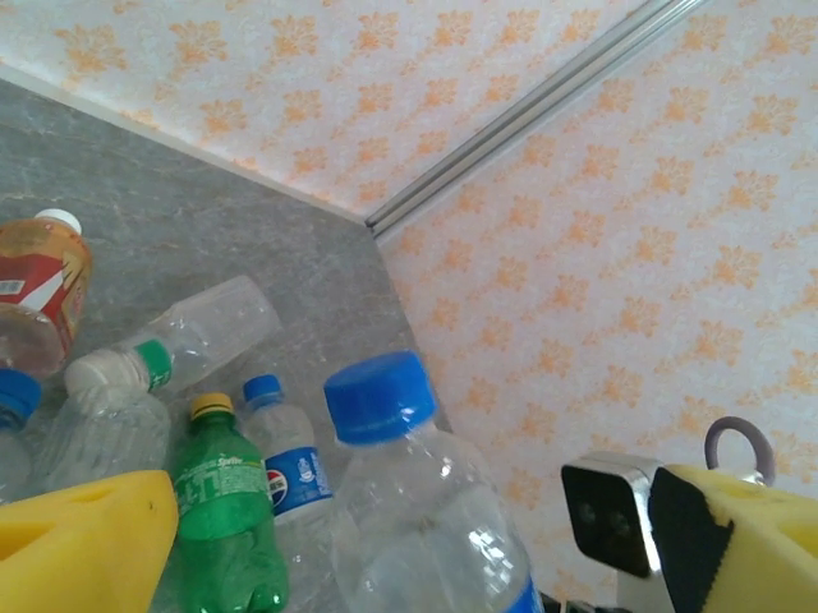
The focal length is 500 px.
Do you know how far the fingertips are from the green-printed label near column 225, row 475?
10.5 in.
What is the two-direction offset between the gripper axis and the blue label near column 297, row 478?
Left by 3.2 in / down by 7.9 in.
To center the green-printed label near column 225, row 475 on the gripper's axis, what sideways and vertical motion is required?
Left by 4.6 in / down by 6.5 in.
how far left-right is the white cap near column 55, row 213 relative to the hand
Left by 9.8 in.
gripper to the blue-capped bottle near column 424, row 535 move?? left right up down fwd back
Right by 0.2 in / down by 1.3 in / forward by 0.7 in.
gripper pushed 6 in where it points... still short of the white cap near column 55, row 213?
Yes.
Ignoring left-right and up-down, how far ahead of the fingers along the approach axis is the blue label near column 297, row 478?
8.1 in.
